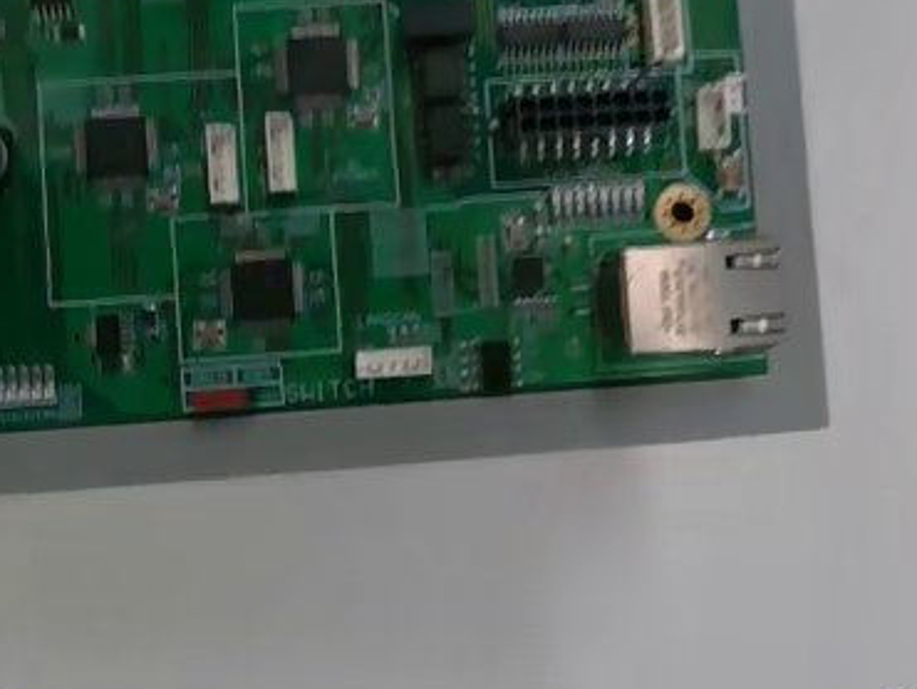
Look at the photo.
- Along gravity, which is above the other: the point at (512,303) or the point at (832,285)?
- the point at (512,303)
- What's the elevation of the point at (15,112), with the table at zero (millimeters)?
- 129 mm
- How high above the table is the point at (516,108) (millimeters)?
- 133 mm
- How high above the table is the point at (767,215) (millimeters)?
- 126 mm
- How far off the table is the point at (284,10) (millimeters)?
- 129 mm
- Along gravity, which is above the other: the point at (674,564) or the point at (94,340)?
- the point at (94,340)
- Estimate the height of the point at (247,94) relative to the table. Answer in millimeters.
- 129 mm
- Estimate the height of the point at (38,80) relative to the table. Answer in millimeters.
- 129 mm
